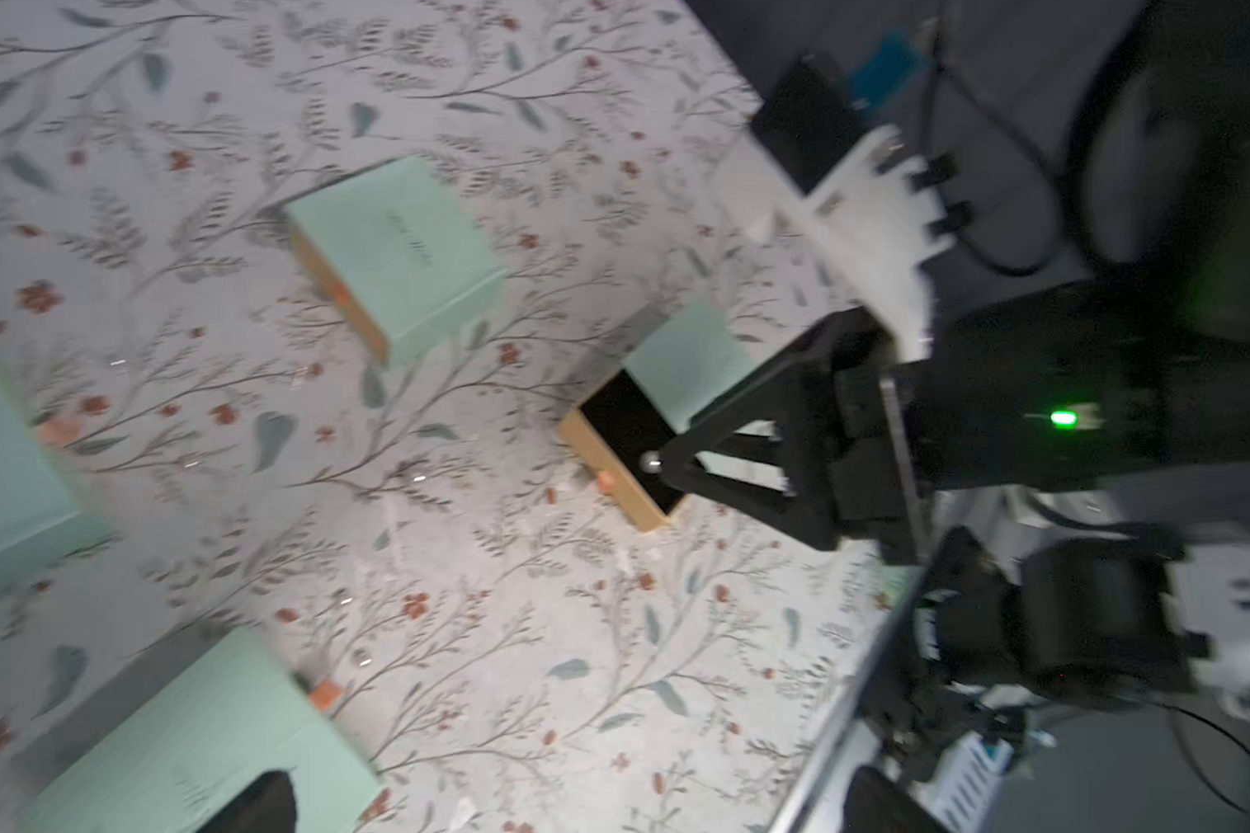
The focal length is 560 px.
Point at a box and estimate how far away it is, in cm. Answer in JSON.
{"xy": [386, 241], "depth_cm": 31.6}
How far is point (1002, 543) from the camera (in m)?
0.491
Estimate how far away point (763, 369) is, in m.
0.224
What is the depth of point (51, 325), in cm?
27.5
